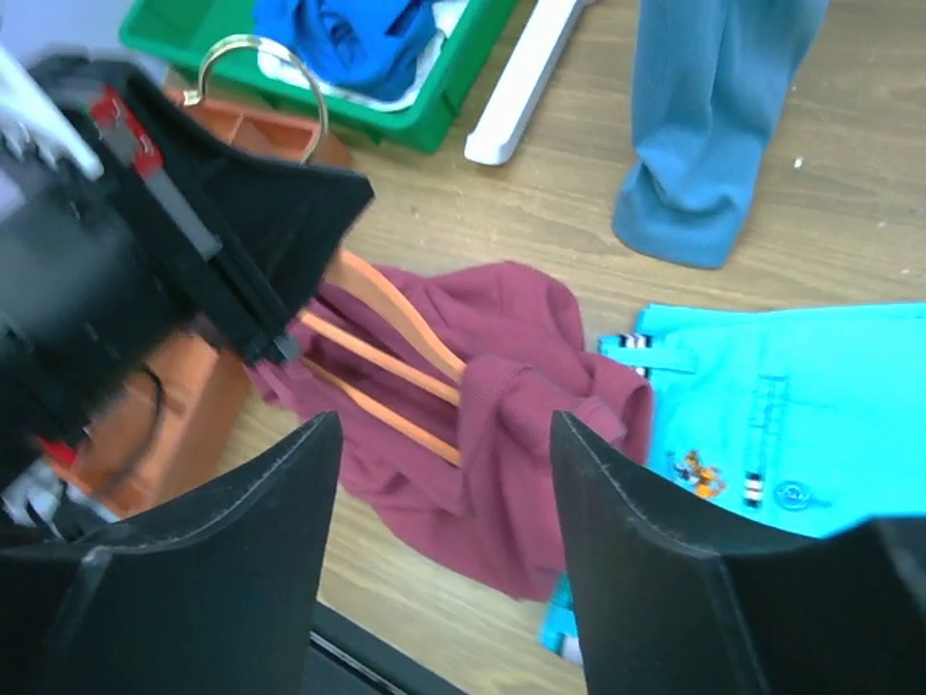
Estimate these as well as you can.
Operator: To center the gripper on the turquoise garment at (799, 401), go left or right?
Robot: right
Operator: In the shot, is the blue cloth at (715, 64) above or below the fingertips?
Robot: above
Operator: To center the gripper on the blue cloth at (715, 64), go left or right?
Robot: right
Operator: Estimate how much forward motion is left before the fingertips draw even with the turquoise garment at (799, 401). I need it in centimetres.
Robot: 10.1 cm
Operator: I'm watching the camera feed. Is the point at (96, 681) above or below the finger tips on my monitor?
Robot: below
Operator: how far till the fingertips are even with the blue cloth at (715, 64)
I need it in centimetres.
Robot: 22.1 cm
